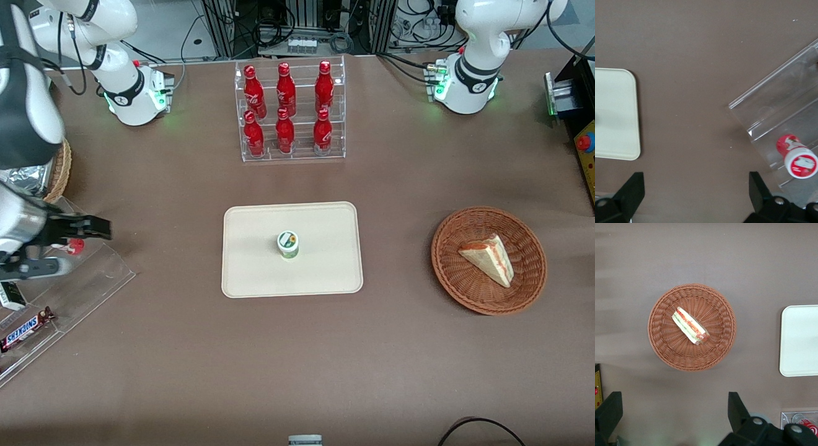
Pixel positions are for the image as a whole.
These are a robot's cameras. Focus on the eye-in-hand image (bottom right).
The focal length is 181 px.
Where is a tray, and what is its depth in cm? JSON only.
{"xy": [802, 344], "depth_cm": 63.7}
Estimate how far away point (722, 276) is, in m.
0.599
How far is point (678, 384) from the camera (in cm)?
65.2
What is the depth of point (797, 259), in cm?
59.2
